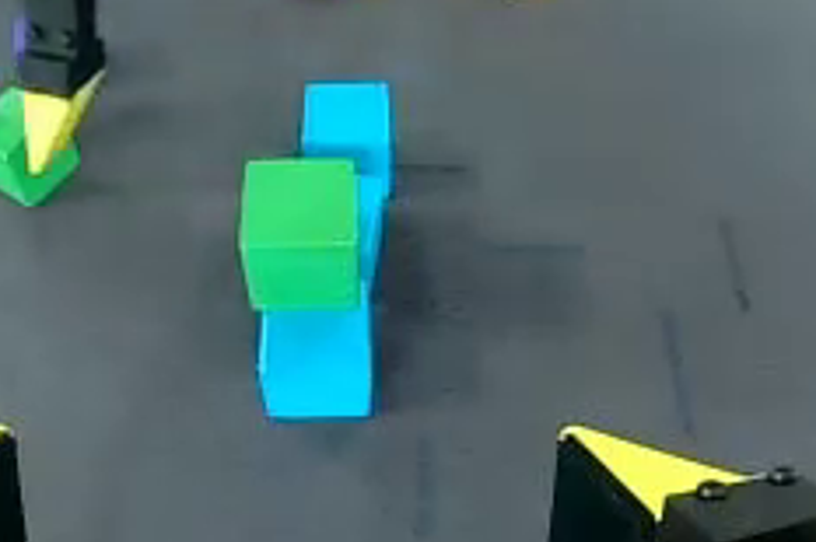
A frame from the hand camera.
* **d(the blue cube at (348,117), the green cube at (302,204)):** 0.072 m
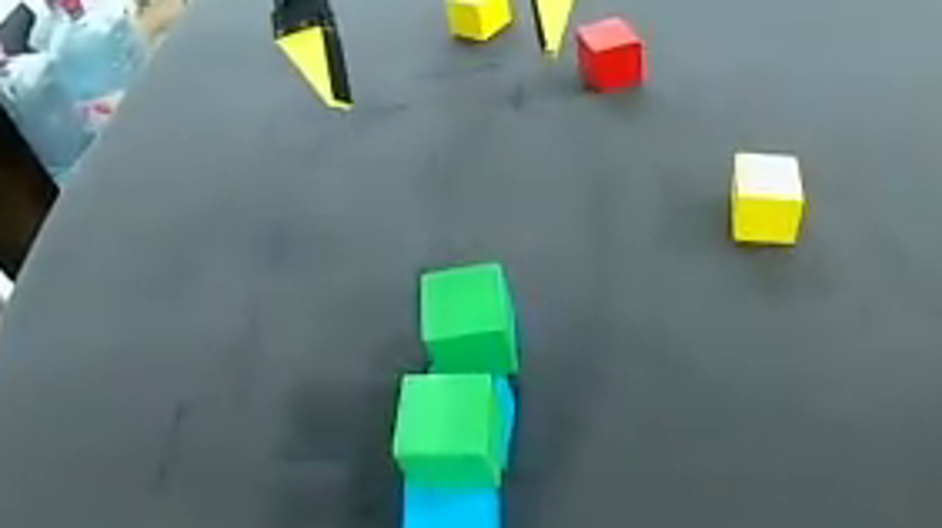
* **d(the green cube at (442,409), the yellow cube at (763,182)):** 0.181 m
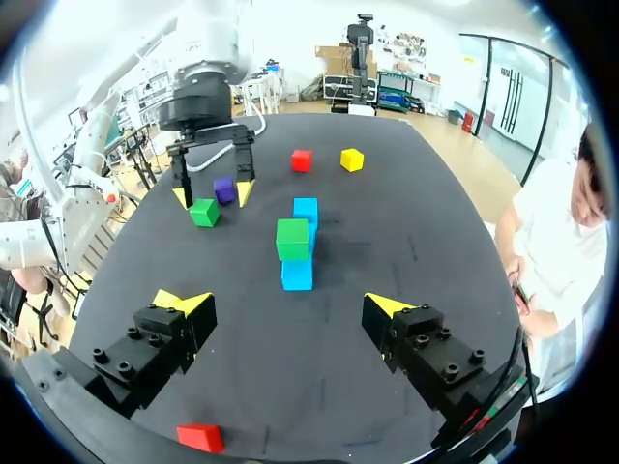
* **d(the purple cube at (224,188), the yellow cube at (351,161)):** 0.220 m
